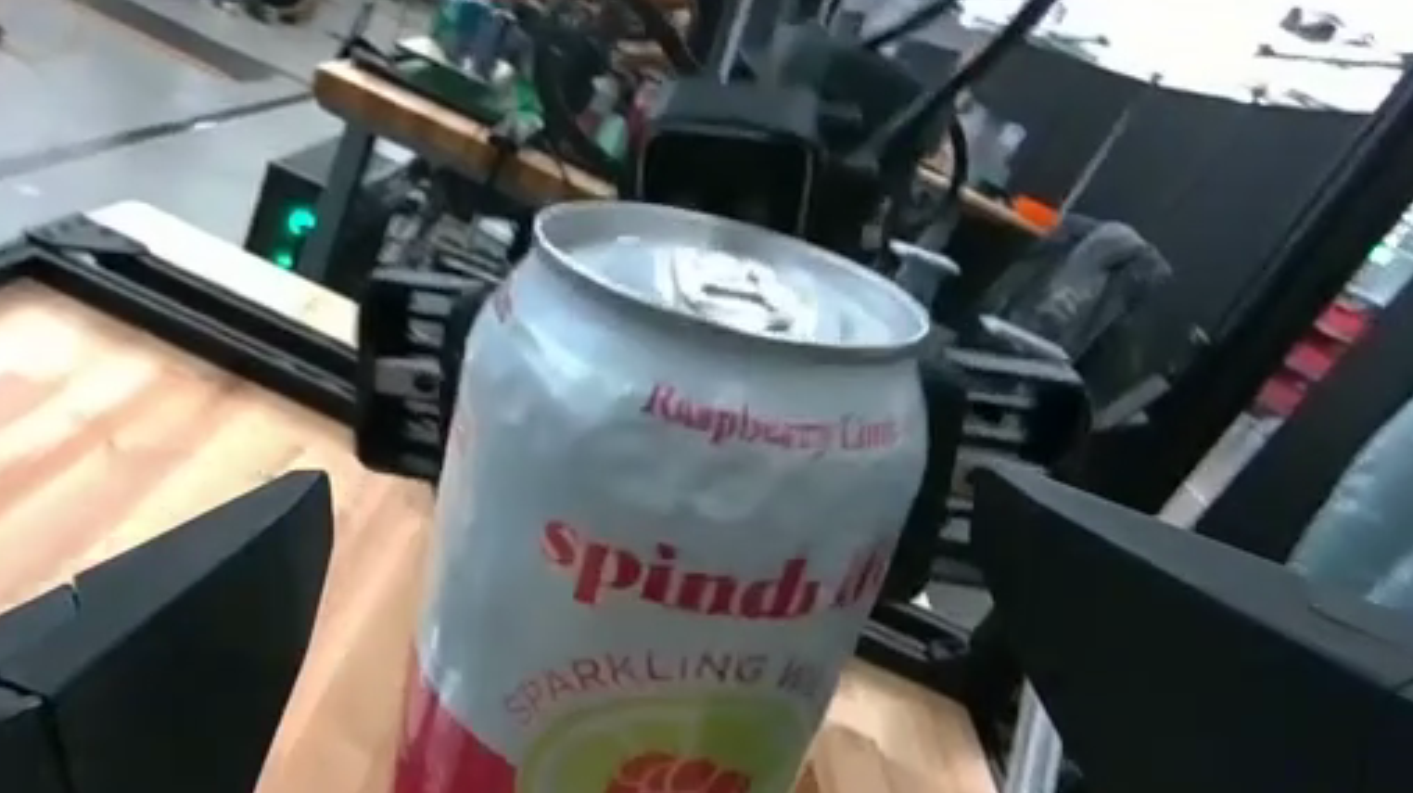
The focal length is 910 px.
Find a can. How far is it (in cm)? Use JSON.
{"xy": [688, 541], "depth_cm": 10.0}
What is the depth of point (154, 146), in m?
3.182
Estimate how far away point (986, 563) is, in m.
0.105
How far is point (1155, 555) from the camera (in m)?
0.079
